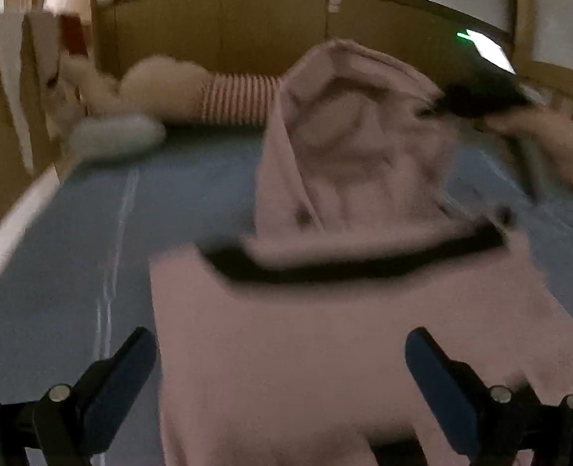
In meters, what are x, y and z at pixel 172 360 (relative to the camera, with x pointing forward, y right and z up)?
(0.227, -0.095, -0.106)

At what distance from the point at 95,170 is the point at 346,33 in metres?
0.974

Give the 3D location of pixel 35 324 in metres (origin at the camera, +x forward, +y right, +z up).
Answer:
(0.269, -0.310, -0.111)

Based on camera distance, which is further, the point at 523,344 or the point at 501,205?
the point at 501,205

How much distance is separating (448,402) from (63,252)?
1.652ft

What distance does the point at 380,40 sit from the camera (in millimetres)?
994

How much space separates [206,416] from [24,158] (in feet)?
2.132

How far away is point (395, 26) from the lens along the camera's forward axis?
96.7cm

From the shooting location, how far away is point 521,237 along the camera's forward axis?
0.287 meters

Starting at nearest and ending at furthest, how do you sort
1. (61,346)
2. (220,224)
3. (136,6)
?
(61,346) → (220,224) → (136,6)

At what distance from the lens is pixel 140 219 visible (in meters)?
0.463

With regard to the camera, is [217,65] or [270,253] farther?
[217,65]

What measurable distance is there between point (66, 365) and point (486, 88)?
516 mm

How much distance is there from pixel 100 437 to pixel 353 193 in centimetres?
39.3

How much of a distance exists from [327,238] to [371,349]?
113mm

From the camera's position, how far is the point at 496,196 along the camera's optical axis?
22.15 inches

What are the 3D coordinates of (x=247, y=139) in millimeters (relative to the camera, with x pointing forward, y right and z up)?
(765, -99, 243)

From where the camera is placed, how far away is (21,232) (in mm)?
420

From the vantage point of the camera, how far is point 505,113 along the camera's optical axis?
241 millimetres

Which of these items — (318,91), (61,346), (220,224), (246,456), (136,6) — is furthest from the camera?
(136,6)

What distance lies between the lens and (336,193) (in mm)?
404

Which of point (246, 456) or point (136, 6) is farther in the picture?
point (136, 6)

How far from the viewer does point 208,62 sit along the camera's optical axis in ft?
3.065
